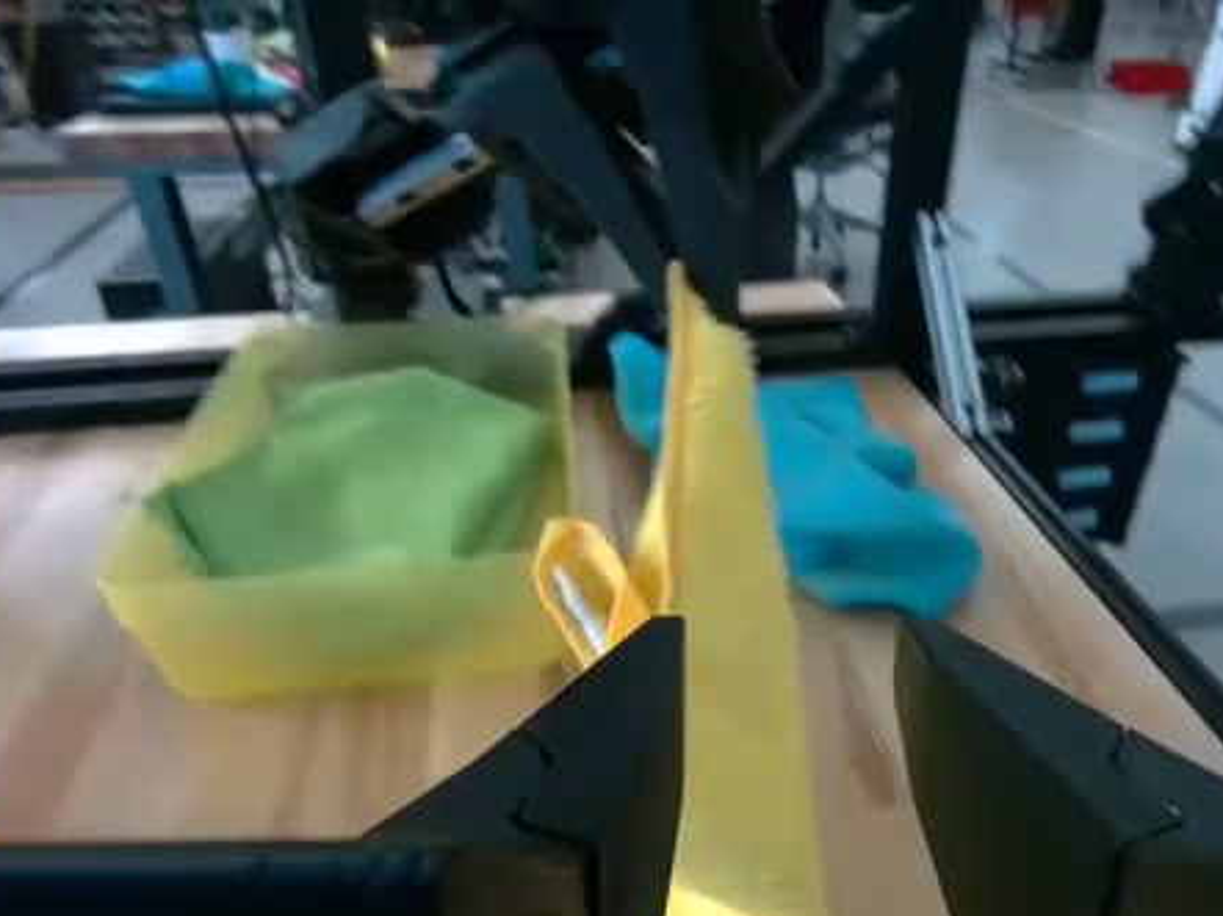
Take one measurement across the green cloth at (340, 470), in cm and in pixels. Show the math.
Actual size ≈ 17.8 cm
Endpoints: (173, 483), (549, 455)
Size in pixels = sqrt((549 - 173)^2 + (483 - 455)^2) = 377 px
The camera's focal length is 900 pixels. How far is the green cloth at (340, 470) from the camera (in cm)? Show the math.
Depth = focal length * actual size / size in pixels = 900 * 17.8 / 377 = 42.5 cm
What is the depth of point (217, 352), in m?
0.625
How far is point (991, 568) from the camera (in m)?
0.462
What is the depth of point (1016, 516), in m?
0.502
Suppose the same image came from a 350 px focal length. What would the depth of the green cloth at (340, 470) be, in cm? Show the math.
Depth = focal length * actual size / size in pixels = 350 * 17.8 / 377 = 16.5 cm
